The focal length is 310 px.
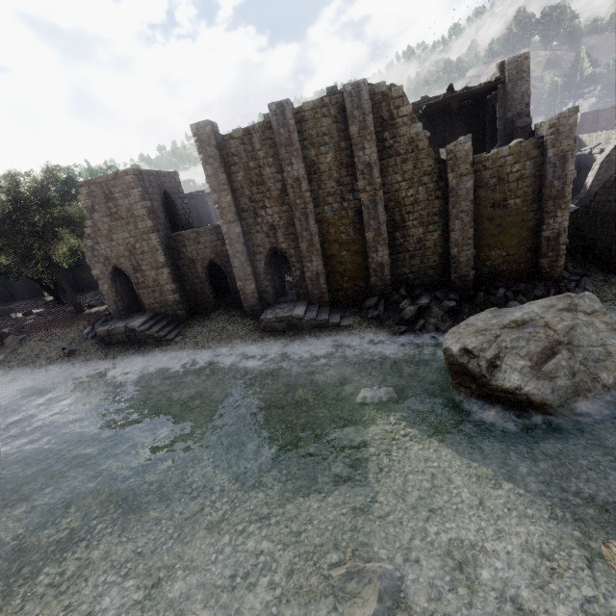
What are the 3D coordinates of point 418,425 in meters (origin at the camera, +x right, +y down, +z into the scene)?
(4.39, 4.70, 12.28)

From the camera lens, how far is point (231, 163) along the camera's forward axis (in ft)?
63.4

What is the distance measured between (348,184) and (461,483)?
16.1 meters

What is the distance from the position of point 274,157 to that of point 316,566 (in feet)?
63.6

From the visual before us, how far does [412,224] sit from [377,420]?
1221 cm

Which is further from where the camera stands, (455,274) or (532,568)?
(455,274)

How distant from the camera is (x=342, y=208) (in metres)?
19.3

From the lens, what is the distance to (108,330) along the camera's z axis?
21922 mm

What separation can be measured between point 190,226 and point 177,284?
6.04m

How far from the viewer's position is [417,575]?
7.63 m

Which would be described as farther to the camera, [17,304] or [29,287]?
[29,287]

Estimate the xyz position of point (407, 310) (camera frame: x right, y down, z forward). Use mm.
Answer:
(5968, 144, 18453)

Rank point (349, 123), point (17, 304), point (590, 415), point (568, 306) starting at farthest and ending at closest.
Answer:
1. point (17, 304)
2. point (349, 123)
3. point (568, 306)
4. point (590, 415)

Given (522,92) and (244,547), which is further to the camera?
(522,92)

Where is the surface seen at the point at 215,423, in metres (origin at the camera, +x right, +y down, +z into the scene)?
(-4.28, 5.34, 14.19)

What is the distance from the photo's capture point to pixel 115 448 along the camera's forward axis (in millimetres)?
13758

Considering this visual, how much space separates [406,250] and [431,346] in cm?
648

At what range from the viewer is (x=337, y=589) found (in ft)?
24.6

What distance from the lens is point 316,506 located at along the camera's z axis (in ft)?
32.1

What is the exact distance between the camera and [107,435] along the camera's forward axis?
14617 mm

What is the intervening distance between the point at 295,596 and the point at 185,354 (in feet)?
49.8

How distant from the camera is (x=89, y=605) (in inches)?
321

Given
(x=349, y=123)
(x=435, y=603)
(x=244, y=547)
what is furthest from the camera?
(x=349, y=123)
